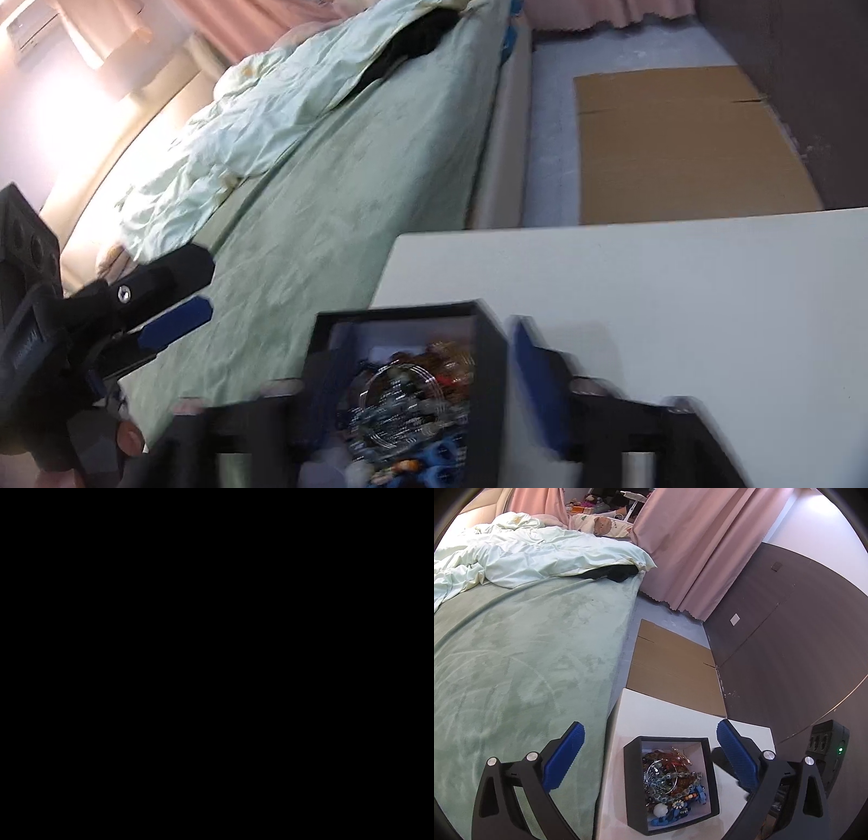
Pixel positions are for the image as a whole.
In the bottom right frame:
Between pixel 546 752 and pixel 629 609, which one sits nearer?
pixel 546 752

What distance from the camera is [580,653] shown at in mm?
284

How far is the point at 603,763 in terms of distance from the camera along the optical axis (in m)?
0.205

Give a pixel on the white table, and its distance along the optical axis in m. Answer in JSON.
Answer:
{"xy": [678, 713], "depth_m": 0.295}

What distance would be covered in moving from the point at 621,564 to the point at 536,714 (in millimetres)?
561

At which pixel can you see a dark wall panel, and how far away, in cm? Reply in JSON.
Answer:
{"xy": [786, 637], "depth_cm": 70.4}

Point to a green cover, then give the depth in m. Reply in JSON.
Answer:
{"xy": [515, 664], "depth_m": 0.205}

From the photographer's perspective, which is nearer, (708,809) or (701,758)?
(708,809)

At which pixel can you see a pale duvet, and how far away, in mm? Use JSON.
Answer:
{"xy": [542, 558], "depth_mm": 353}

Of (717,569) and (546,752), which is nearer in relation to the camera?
(546,752)

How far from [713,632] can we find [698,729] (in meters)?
1.392

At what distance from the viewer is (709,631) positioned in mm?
1554

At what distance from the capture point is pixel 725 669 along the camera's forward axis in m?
1.187

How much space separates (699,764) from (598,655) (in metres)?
0.255

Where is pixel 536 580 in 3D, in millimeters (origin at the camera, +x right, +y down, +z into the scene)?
(-332, -270, 341)

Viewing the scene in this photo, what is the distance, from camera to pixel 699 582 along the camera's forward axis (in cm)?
130.2

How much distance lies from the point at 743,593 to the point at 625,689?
55.99 inches

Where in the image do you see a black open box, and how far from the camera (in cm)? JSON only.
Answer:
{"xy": [634, 783], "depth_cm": 15.7}

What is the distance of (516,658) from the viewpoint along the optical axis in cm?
21.1

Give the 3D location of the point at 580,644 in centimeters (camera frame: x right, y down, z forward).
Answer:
(-13.5, -5.5, 29.6)

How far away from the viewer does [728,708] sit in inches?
40.24

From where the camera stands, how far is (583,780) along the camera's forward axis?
6.55 inches
